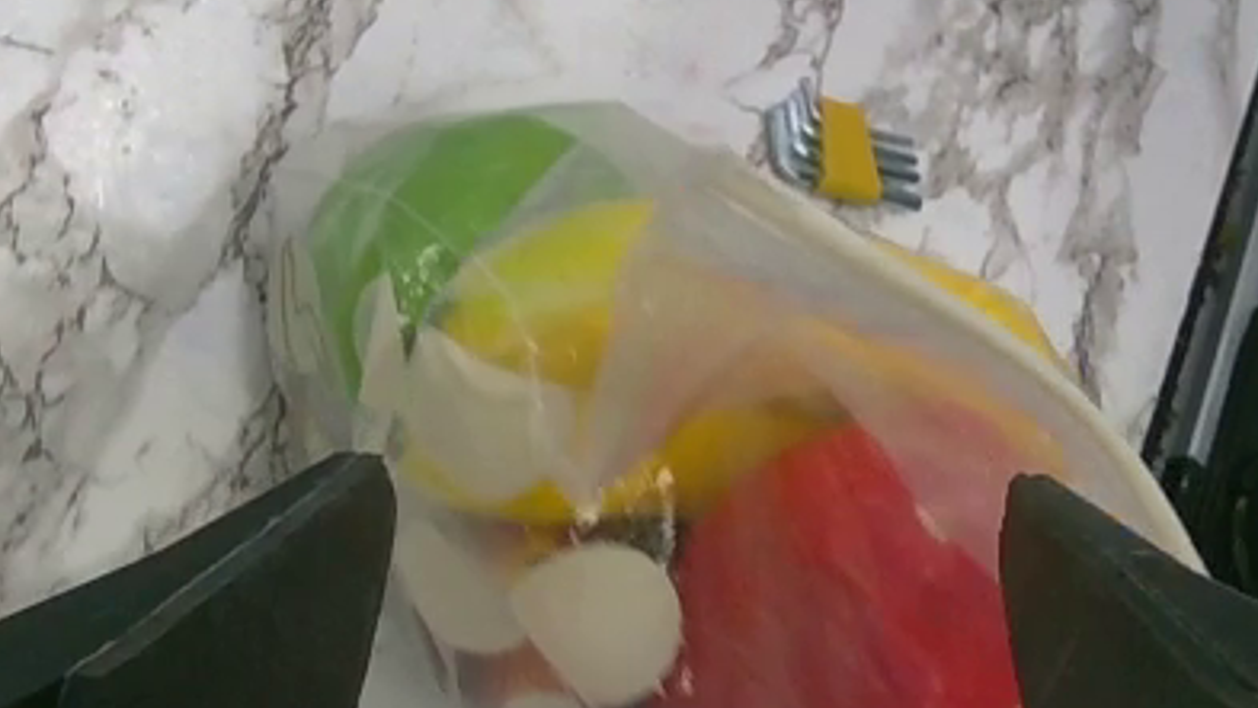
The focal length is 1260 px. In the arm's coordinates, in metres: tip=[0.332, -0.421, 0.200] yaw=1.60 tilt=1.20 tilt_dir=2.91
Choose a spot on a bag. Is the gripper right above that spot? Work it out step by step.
Bag: pixel (705, 437)
Spot straight below the gripper: (430, 559)
Offset right in the picture ≈ 0.029 m
Offset up in the picture ≈ 0.017 m
Picture right, in the arm's axes = (cos(yaw), sin(yaw)) = (cos(1.60), sin(1.60)) = (-0.029, 1.000)
Picture up, in the arm's axes = (-sin(yaw), cos(yaw)) = (-1.000, -0.029)
Move = offset right × picture right + offset up × picture up = 0.029 × (-0.029, 1.000) + 0.017 × (-1.000, -0.029) = (-0.018, 0.029) m
Target = tip + move = (0.332, -0.421) + (-0.018, 0.029) = (0.314, -0.392) m
Distance to move = √((-0.018)² + 0.029²) = 0.034 m
Lined up (within 0.02 m)? 0.034 ≥ 0.02, so no
